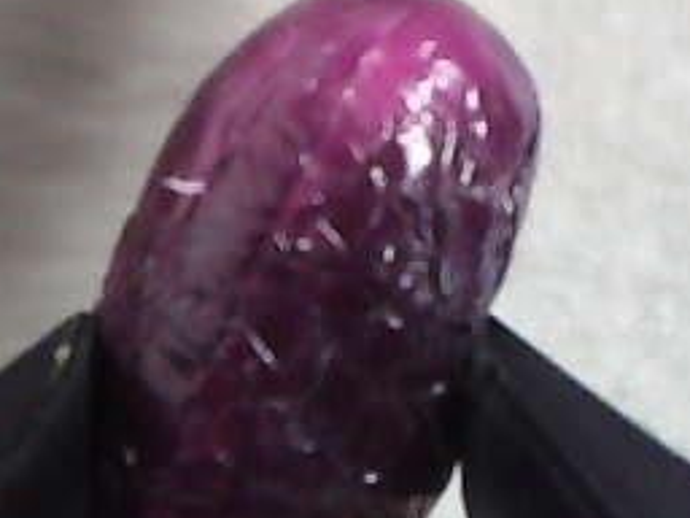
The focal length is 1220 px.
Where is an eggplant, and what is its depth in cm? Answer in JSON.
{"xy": [311, 292], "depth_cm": 10.5}
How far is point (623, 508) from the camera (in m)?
0.088
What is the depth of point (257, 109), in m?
0.107
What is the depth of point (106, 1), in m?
0.200
